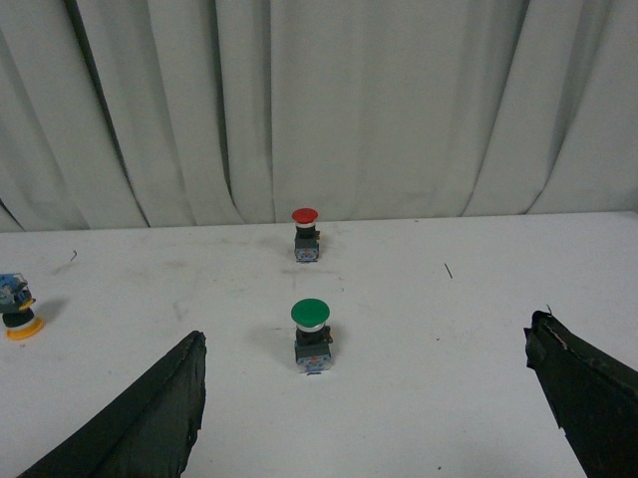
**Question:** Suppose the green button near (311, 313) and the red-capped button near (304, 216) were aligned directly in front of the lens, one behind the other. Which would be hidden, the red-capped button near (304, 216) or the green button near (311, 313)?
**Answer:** the red-capped button

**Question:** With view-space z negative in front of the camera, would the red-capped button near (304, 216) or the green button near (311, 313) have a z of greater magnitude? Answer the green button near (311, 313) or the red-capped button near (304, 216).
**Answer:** the red-capped button

